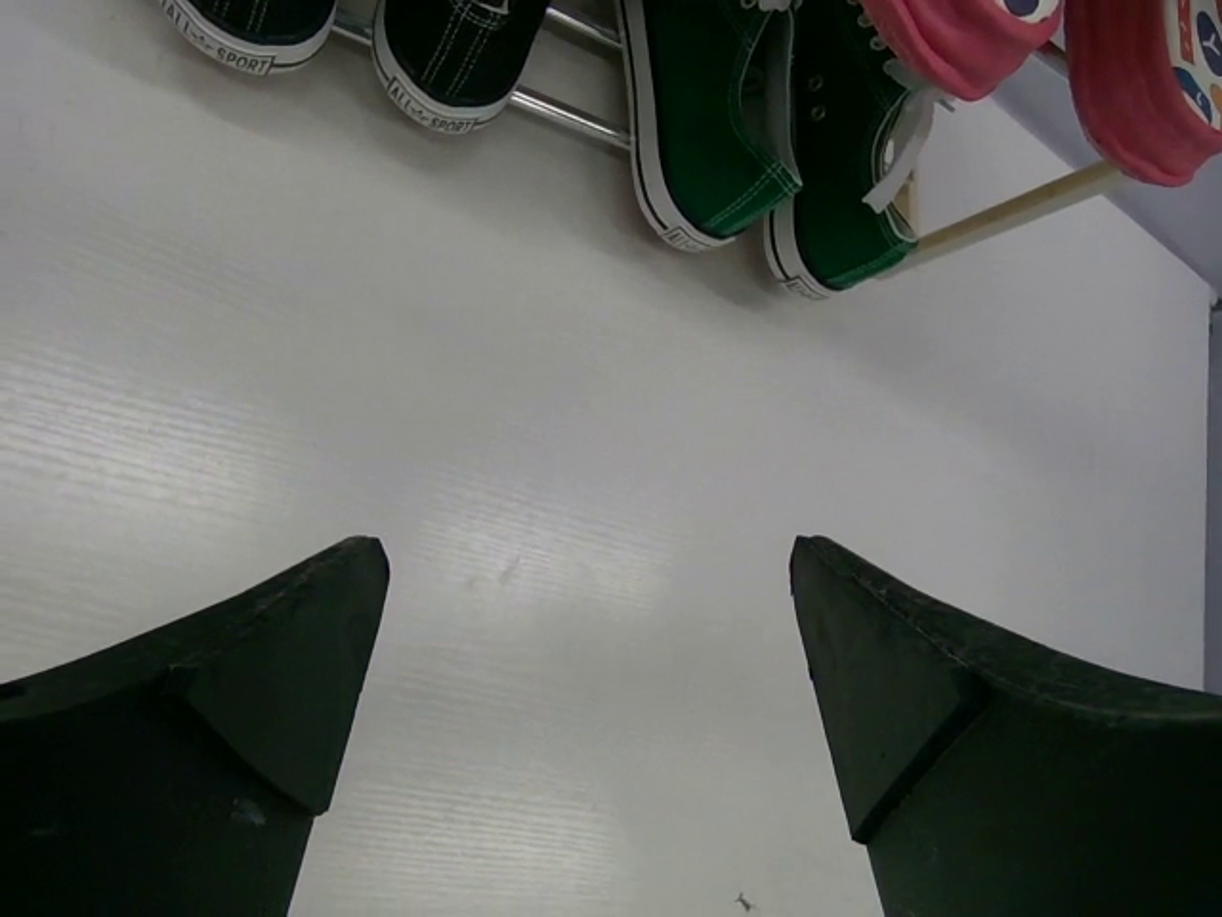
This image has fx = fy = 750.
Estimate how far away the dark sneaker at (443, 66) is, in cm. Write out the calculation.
Physical size ≈ 6.2 cm
Edges: (375, 66), (524, 66)
Apparent size = 524 - 375 = 149 px
Depth = focal length · physical size / apparent size = 750 · 6.2 / 149 = 31.2 cm
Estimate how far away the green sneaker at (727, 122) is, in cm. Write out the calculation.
Physical size ≈ 7.6 cm
Edges: (632, 127), (787, 120)
Apparent size = √((787 - 632)² + (127 - 120)²) = 155 px
Depth = focal length · physical size / apparent size = 750 · 7.6 / 155 = 36.8 cm
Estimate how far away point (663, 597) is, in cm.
40.7
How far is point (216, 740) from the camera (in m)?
0.089
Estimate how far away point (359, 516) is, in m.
0.331
